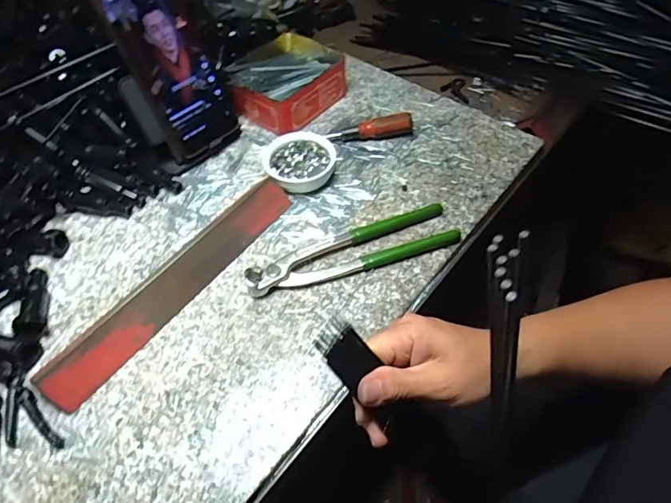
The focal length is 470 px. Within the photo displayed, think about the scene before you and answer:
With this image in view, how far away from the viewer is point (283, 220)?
468 mm

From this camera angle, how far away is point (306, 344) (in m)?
0.388

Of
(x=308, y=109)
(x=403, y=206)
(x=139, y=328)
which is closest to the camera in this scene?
(x=139, y=328)

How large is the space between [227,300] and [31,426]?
16.6 cm

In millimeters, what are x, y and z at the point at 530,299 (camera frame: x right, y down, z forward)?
(402, 98, 952)

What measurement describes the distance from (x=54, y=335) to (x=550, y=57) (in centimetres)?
64.3

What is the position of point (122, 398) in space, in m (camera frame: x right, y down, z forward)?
(-0.162, 0.112, 0.366)

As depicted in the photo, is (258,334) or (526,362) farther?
(258,334)

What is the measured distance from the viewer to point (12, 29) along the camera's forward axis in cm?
52.1

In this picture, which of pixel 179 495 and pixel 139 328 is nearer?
pixel 179 495

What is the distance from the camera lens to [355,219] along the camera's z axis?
47.0cm

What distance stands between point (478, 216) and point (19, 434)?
16.70 inches

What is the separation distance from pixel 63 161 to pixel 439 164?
0.387m

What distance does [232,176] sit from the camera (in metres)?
0.513

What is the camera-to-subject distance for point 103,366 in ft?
1.223

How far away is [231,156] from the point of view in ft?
1.757

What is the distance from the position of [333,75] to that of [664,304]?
417 millimetres

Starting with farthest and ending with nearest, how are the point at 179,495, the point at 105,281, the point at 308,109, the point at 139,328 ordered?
1. the point at 308,109
2. the point at 105,281
3. the point at 139,328
4. the point at 179,495

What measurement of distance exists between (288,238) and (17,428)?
10.12 inches

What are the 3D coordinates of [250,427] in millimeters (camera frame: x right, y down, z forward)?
(-62, 129, 349)

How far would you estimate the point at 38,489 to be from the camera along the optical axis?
0.330 metres

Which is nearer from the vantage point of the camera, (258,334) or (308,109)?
(258,334)

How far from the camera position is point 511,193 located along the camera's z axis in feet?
1.626
